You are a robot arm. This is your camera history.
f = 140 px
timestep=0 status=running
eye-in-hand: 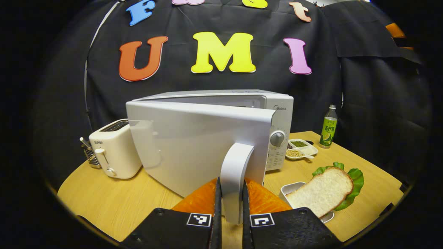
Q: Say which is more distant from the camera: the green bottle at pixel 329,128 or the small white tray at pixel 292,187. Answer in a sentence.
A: Of the green bottle at pixel 329,128 and the small white tray at pixel 292,187, the one with the larger depth is the green bottle.
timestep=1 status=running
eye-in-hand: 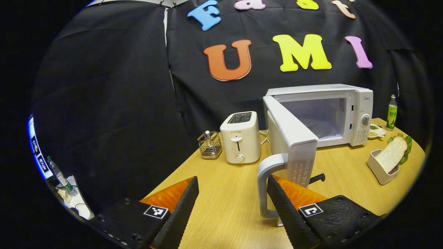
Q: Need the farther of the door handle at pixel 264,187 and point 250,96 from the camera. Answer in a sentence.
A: Out of the door handle at pixel 264,187 and point 250,96, the one further from the camera is point 250,96.
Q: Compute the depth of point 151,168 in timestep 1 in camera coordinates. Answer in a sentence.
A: In camera coordinates, point 151,168 in timestep 1 has a depth of 690 mm.
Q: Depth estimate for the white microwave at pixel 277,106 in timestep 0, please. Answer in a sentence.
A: The camera is separated from the white microwave at pixel 277,106 in timestep 0 by 278 mm.
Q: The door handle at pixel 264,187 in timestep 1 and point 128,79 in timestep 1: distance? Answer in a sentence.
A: The door handle at pixel 264,187 in timestep 1 and point 128,79 in timestep 1 are 793 mm apart.
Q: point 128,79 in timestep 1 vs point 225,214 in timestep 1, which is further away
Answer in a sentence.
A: Comparing how far point 128,79 in timestep 1 and point 225,214 in timestep 1 are from the camera, the farther is point 128,79 in timestep 1.
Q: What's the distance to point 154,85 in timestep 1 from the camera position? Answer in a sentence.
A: Point 154,85 in timestep 1 appears at a camera distance of 697 mm.
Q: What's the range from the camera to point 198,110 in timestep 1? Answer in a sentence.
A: Seen from the camera, point 198,110 in timestep 1 lies at a depth of 858 mm.
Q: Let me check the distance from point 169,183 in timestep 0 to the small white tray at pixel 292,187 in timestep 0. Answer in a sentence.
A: A straight line from point 169,183 in timestep 0 to the small white tray at pixel 292,187 in timestep 0 would be 267 mm long.
